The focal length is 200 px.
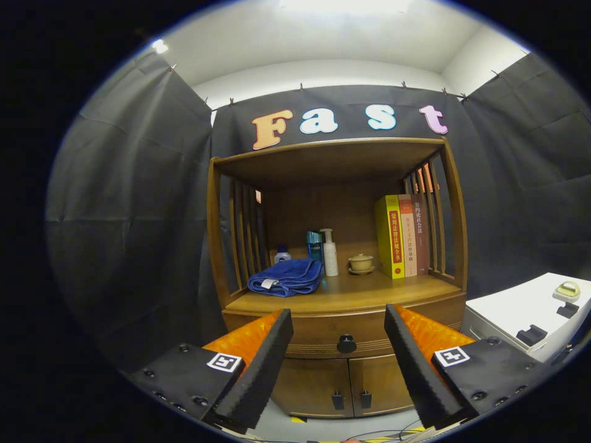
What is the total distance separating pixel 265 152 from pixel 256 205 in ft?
0.945

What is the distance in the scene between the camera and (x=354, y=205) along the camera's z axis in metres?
0.726

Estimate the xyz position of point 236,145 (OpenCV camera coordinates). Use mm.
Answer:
(-431, -598, 1276)

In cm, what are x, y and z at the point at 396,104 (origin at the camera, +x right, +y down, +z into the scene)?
(65.1, -97.6, 107.1)

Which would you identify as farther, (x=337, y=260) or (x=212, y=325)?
(x=212, y=325)

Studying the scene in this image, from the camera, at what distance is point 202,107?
3.705ft

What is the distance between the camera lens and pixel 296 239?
2.486 feet

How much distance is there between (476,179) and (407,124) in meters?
0.628

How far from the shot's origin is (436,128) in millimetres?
986

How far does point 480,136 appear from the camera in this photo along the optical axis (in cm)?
87.8

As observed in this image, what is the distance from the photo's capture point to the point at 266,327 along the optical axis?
11.5cm

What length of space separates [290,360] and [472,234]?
3.985 ft

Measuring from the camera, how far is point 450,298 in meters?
0.300

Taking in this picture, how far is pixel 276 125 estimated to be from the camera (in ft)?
4.047

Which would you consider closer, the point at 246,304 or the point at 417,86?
the point at 246,304

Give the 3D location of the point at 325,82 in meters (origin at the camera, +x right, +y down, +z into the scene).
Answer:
(0.160, -1.306, 1.259)

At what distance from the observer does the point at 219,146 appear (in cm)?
125.0

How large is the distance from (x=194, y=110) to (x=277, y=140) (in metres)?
0.676

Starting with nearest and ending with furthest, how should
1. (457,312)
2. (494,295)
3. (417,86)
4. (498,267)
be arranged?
(457,312) → (494,295) → (498,267) → (417,86)

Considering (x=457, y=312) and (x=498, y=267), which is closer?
(x=457, y=312)

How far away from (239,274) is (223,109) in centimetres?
151.2

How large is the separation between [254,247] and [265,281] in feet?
0.617

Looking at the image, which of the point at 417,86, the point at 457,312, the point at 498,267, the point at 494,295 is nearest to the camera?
the point at 457,312
